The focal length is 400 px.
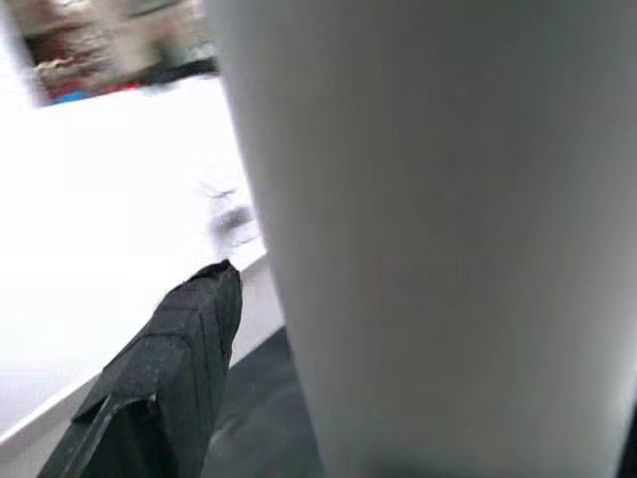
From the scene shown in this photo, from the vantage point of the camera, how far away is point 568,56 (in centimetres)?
2.9

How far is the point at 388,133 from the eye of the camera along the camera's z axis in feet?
0.11

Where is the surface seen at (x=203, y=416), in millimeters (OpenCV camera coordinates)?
(-20, 32, 70)

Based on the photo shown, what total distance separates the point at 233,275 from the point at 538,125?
0.08m

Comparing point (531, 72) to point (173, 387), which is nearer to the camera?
point (531, 72)

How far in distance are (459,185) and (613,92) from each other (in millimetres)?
14

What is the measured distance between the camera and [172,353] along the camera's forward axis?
0.07 m

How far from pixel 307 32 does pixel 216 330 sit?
60 mm

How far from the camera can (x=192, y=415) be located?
66mm

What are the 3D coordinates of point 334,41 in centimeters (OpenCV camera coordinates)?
(0.1, -1.6, 3.3)

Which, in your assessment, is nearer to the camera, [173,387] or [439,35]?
[439,35]

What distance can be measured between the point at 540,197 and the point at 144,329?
0.217 ft

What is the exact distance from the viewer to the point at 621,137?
34 mm

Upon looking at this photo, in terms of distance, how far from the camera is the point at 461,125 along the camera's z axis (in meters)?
0.03

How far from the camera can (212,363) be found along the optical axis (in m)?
0.07

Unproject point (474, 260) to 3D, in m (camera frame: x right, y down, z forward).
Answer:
(0.015, 0.003, 0.038)

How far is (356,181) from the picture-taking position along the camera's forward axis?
0.04 m

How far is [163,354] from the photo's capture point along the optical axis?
0.212 ft

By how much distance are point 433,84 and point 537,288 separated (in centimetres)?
2.4

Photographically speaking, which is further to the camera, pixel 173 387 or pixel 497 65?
pixel 173 387
